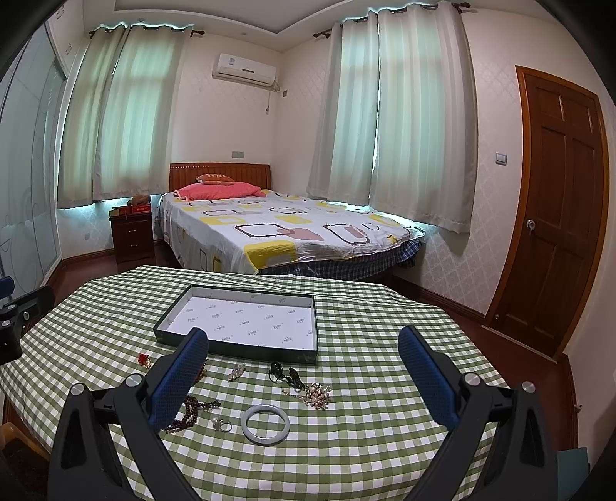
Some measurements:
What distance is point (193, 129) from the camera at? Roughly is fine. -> 89 in
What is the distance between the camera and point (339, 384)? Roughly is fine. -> 15 in
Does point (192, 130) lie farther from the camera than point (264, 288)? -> yes
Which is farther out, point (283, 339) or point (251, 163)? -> point (251, 163)
